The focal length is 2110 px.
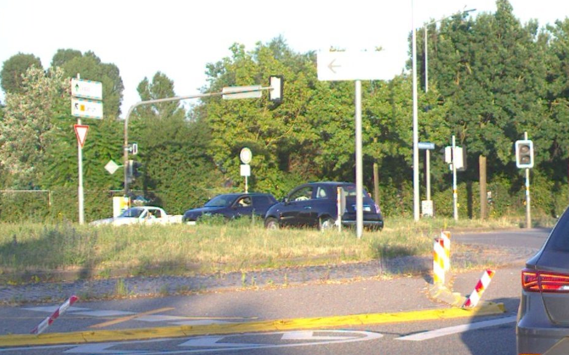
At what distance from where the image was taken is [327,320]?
61.9 ft

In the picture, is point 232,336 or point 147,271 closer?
point 232,336

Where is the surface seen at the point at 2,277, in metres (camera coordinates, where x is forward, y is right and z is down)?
(23.42, -3.10, 1.09)

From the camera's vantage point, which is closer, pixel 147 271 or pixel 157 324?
pixel 157 324

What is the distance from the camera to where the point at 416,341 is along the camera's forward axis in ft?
58.0

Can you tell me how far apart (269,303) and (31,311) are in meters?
2.57

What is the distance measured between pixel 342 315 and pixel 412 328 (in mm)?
794

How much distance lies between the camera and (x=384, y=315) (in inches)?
761

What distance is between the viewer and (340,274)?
2544cm

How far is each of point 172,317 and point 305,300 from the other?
2739 mm

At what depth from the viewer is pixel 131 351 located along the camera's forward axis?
16483 millimetres

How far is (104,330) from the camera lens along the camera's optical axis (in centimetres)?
1753

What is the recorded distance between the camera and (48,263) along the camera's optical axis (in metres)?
24.9

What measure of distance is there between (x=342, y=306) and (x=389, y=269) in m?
5.46

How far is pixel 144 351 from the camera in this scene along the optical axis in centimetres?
1646

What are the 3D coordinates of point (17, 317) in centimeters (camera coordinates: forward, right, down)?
(1958, -246, 129)

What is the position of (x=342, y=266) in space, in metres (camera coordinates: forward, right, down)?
(27.05, 0.75, 1.14)

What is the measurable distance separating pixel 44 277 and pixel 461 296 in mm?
4930

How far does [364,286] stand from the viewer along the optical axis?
79.4ft

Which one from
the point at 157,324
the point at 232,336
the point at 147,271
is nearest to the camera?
the point at 232,336

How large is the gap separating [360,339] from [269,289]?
19.8 feet

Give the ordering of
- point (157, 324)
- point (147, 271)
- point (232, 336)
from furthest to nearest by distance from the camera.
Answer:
point (147, 271)
point (157, 324)
point (232, 336)
